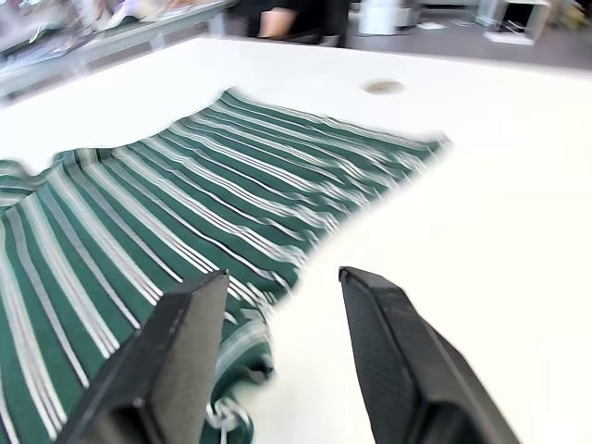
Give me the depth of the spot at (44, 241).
9.8 inches
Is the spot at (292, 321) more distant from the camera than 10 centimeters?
yes
